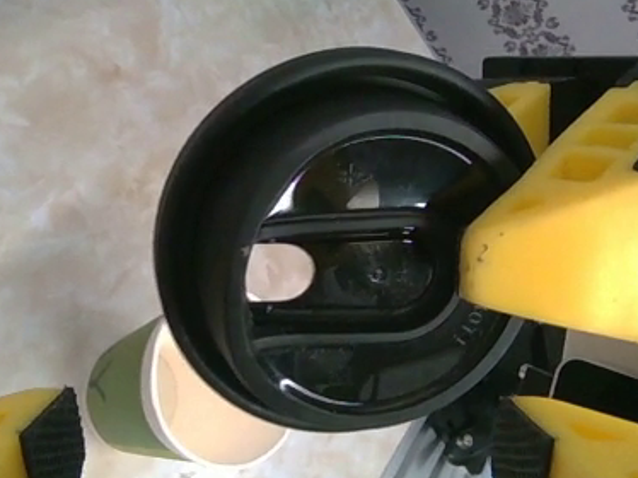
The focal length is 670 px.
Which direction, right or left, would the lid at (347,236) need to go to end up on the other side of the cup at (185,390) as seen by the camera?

left

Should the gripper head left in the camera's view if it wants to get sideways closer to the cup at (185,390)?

yes

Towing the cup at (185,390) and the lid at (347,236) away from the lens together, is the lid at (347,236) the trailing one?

yes

